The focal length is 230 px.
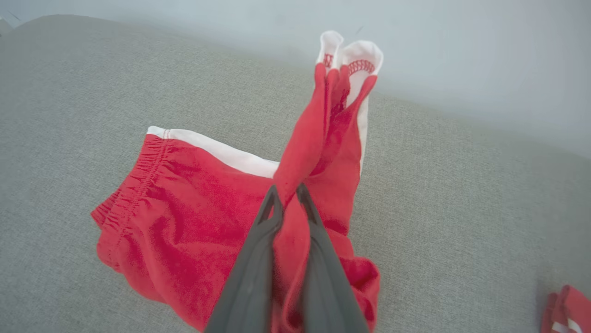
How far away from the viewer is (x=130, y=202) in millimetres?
162

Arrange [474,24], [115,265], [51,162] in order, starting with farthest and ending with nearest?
[474,24], [51,162], [115,265]

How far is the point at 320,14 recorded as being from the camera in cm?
36.7

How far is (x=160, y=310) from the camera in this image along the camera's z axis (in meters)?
0.173

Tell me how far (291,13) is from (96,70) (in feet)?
1.008

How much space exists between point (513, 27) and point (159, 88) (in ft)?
1.553

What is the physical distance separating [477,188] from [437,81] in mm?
267

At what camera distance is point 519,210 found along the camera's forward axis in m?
0.204

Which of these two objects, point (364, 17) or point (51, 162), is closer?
point (51, 162)

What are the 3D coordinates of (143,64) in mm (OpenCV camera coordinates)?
(-198, -156, 292)

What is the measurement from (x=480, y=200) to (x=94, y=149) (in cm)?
38.7

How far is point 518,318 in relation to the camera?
16.6cm

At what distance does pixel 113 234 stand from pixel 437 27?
1.523ft

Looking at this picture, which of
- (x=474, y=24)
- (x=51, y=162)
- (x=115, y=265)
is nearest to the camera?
(x=115, y=265)

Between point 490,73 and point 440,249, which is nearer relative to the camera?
point 440,249

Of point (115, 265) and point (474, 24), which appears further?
point (474, 24)

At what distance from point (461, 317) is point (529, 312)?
0.058m

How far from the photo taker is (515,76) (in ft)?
1.107

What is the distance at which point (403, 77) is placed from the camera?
15.96 inches

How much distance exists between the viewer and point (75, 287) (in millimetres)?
181

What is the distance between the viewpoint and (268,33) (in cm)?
42.4

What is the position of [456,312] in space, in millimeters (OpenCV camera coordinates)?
(125, 99, 170)

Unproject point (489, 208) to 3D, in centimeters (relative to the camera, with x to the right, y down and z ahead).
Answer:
(18.1, 2.2, 20.4)
